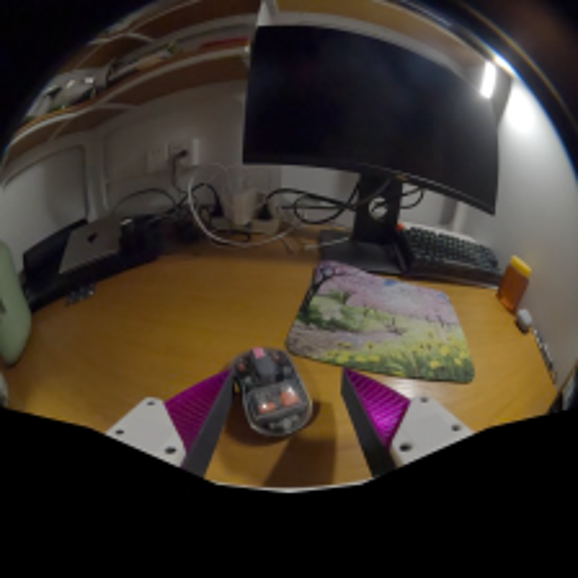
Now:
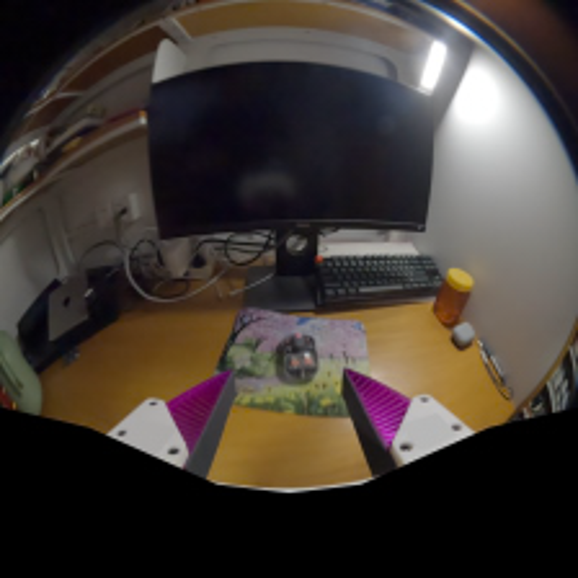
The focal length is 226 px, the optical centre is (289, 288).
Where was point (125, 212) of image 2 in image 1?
[184, 155]
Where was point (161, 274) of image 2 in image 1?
[217, 223]
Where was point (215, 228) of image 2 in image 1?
[313, 160]
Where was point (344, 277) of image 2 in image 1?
[427, 246]
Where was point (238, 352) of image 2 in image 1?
[324, 303]
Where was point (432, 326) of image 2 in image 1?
[498, 309]
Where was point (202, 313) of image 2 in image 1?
[271, 262]
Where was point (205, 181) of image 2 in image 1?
[310, 112]
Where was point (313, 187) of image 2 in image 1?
[414, 144]
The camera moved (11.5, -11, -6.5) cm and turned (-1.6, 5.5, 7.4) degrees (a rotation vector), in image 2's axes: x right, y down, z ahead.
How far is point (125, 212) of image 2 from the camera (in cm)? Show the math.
Same point in image 1: (184, 155)
Lens distortion: too large to triangulate
Depth: about 51.8 cm
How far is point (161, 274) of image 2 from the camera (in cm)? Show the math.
Same point in image 1: (217, 223)
Lens distortion: too large to triangulate
Depth: about 58.3 cm
